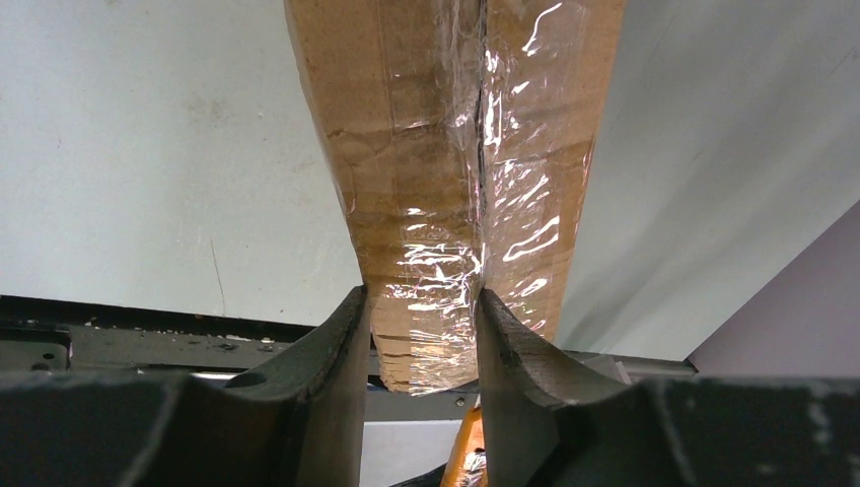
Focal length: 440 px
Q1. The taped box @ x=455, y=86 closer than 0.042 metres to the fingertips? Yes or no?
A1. No.

